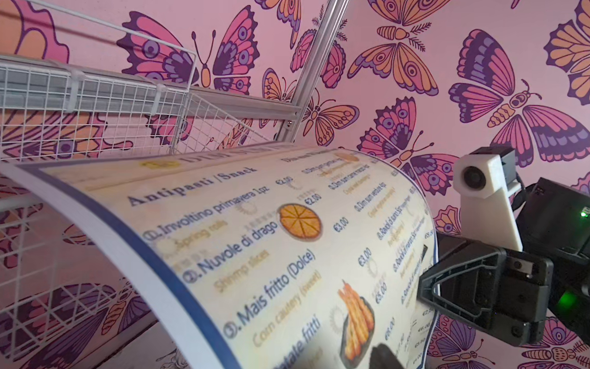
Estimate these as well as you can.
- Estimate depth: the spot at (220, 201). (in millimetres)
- 109 millimetres or so.
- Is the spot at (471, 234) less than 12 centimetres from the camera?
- Nope.
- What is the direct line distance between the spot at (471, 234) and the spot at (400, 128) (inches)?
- Approximately 17 inches.
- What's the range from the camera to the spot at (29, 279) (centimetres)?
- Somewhere near 35 centimetres.
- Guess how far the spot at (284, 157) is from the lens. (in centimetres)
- That's 16 centimetres.
